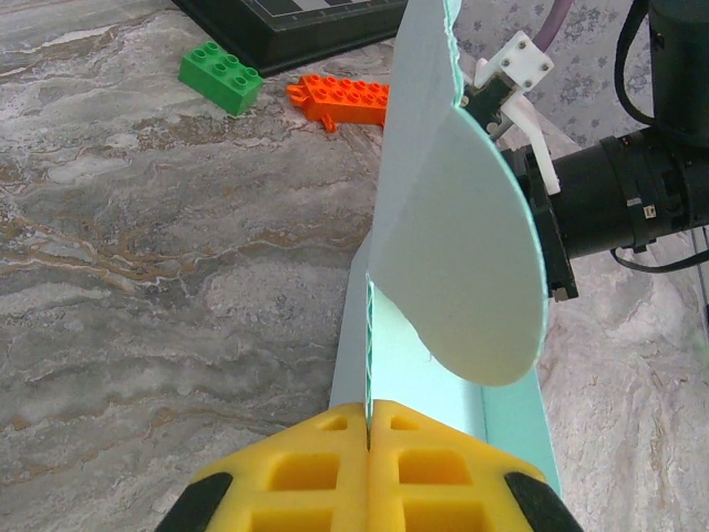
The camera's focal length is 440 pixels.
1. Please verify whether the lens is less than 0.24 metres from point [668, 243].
no
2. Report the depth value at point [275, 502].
0.057 metres
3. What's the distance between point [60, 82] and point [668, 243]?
0.671 metres
